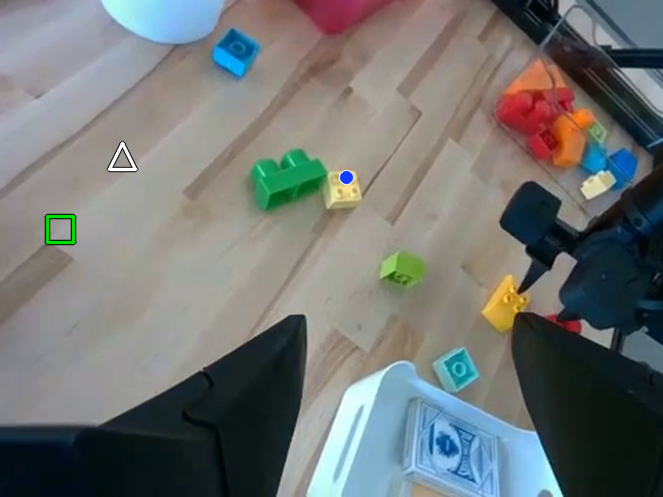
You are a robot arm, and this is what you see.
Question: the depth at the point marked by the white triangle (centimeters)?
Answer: 39

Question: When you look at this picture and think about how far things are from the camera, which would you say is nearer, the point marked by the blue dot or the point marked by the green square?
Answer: point marked by the green square

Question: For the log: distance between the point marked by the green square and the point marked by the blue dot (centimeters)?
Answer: 24

